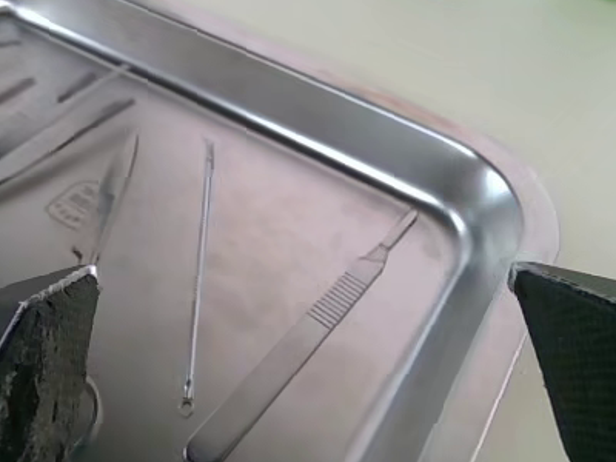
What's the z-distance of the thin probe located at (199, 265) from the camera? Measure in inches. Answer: Maybe 8.1 in.
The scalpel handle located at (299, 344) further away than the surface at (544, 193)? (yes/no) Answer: No.
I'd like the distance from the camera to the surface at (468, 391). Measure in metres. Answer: It's 0.169 m away.
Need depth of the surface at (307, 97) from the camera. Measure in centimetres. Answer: About 25.1 cm.
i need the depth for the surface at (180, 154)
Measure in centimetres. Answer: Somewhere near 24.2 cm.
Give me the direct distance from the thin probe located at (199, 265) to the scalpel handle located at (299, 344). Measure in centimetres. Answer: I get 4.5 cm.
